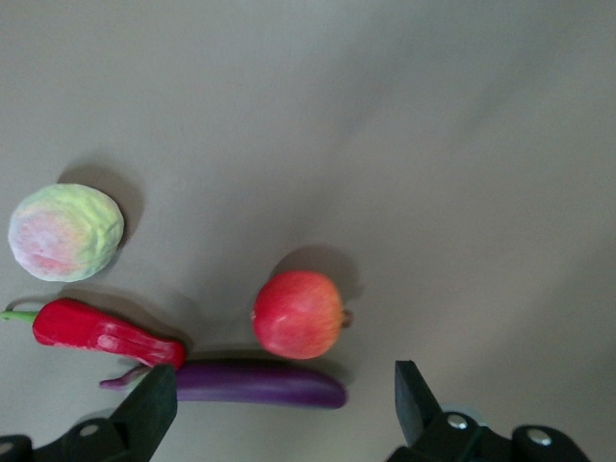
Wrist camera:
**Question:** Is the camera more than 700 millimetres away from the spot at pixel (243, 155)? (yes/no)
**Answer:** no

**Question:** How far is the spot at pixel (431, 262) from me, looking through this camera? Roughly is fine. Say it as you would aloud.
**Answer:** three hundred sixty-two millimetres

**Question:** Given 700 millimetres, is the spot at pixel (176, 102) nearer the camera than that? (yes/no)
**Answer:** yes

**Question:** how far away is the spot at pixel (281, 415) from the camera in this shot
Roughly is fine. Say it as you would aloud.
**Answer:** four hundred thirty-five millimetres

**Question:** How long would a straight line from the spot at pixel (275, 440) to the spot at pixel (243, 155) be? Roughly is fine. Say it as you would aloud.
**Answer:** three hundred forty-eight millimetres

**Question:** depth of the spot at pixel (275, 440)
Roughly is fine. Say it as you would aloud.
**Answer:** four hundred fifty-two millimetres

